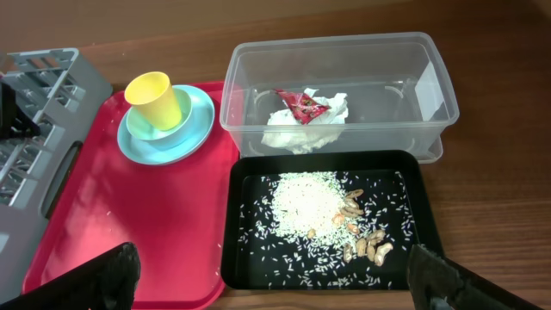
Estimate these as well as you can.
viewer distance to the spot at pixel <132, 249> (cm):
9.2
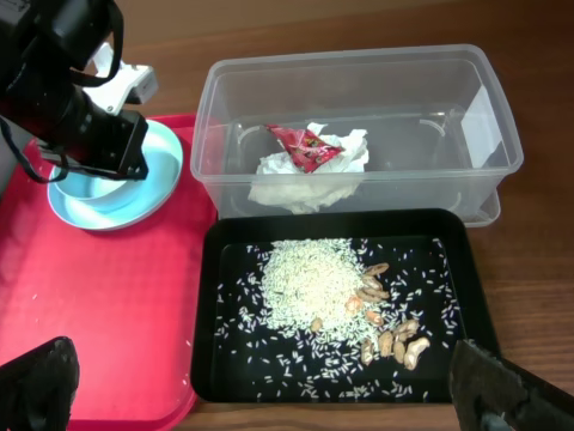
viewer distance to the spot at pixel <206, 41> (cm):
66.4
